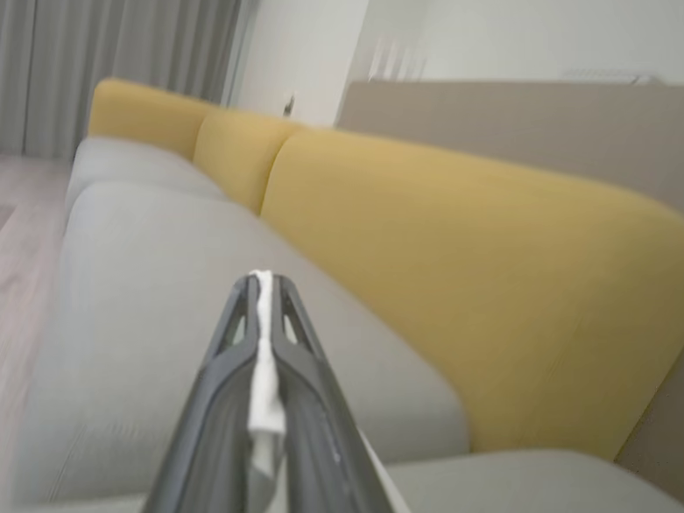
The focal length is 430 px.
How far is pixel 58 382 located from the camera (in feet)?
1.334

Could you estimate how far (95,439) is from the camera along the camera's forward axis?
0.365 metres

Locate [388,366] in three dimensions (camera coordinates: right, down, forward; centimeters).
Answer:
(6.3, 15.6, 62.8)

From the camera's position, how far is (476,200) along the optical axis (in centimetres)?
76.9

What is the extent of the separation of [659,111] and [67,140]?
3.296 m

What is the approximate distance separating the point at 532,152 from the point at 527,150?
0.016 meters

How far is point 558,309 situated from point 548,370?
0.087m

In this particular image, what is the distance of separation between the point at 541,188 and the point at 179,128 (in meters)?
2.181

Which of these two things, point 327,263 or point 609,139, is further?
point 327,263

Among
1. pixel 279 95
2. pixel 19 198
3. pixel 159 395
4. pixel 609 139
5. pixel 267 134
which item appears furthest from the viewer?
pixel 279 95

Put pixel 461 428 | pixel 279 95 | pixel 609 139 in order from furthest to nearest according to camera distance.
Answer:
pixel 279 95 → pixel 609 139 → pixel 461 428

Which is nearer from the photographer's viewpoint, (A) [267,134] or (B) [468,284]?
(B) [468,284]

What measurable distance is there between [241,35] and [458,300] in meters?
3.025

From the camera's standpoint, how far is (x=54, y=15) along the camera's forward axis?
2.563 metres

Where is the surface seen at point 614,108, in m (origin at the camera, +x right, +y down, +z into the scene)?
(0.524, -0.288, 0.920)

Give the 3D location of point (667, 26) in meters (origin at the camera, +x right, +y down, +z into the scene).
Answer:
(0.761, -0.542, 1.110)

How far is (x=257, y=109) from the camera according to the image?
258.0 cm

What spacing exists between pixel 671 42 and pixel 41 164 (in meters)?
3.118

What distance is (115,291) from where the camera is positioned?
564mm

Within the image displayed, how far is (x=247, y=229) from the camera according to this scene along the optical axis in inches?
43.28

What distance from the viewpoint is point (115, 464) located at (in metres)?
0.363

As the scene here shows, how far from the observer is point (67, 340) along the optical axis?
46.2 centimetres

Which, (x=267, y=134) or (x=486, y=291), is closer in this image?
(x=486, y=291)
